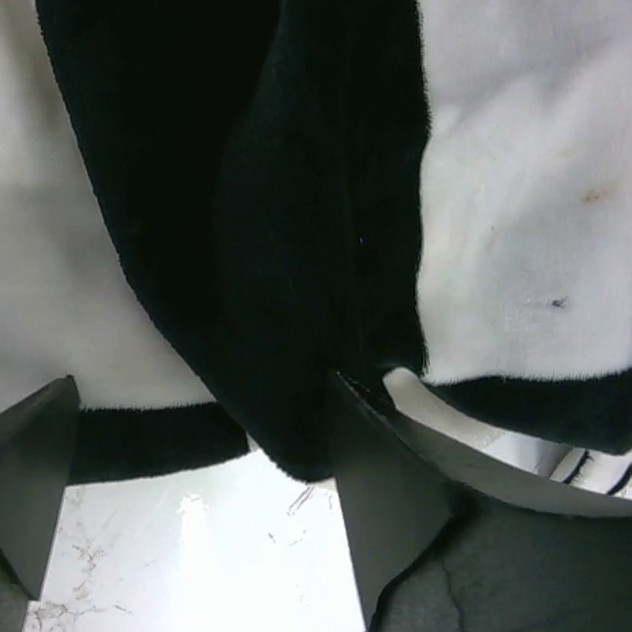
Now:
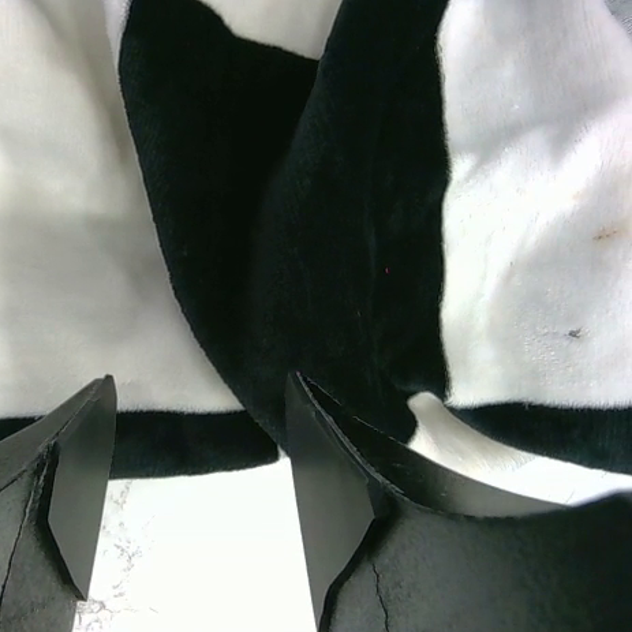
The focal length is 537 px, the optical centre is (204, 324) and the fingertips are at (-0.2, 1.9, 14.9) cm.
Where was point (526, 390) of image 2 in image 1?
[504, 363]
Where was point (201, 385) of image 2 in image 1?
[160, 378]
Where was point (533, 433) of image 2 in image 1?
[508, 408]
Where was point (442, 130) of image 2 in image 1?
[421, 78]
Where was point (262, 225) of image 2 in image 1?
[218, 194]
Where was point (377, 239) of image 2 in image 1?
[351, 205]
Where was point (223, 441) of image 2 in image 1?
[185, 437]
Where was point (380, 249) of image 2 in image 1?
[354, 216]
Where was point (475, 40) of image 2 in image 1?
out of view
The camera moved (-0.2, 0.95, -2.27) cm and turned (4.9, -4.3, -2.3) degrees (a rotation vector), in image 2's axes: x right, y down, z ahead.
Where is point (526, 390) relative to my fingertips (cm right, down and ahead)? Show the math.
In image 1: (504, 363)
Lens distortion: small
Without the rotation = (504, 363) rotated by (-4.9, 4.3, 2.3) degrees = (560, 426)
Parallax in y = 426 - 390 = 36 px
Pixels from centre = 426 - 324 = 102 px
Depth = (focal length * move down - pixels from centre * move ahead) / parallax = (537 * 0.95 - 102 * (-2.27)) / 36 = (510.15 - (-231.54)) / 36 = 741.69 / 36 = 20.6 cm
Right of the camera ~ 12.5 cm
Down from the camera ~ 2.6 cm
From the fingertips = (right, down, depth) - fingertips = (12.5, 2.6, 20.6) - (-0.2, 1.9, 14.9) = (12.7, 0.7, 5.7) cm
Between the fingers? no
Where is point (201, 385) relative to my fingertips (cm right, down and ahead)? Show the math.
In image 1: (160, 378)
Lens distortion: small
Without the rotation = (160, 378) rotated by (-4.9, 4.3, 2.3) degrees = (197, 424)
Parallax in y = 424 - 385 = 39 px
Pixels from centre = 424 - 324 = 100 px
Depth = (focal length * move down - pixels from centre * move ahead) / parallax = (537 * 0.95 - 100 * (-2.27)) / 39 = (510.15 - (-227)) / 39 = 737.15 / 39 = 18.9 cm
Right of the camera = (x - centre x) * depth / focal length = (201 - 204) * 18.9 / 537 = -0.1 cm
Down from the camera = (y - centre y) * depth / focal length = (385 - 324) * 18.9 / 537 = 2.1 cm
From the fingertips = (right, down, depth) - fingertips = (-0.1, 2.1, 18.9) - (-0.2, 1.9, 14.9) = (0.1, 0.2, 4.0) cm
Between the fingers? no
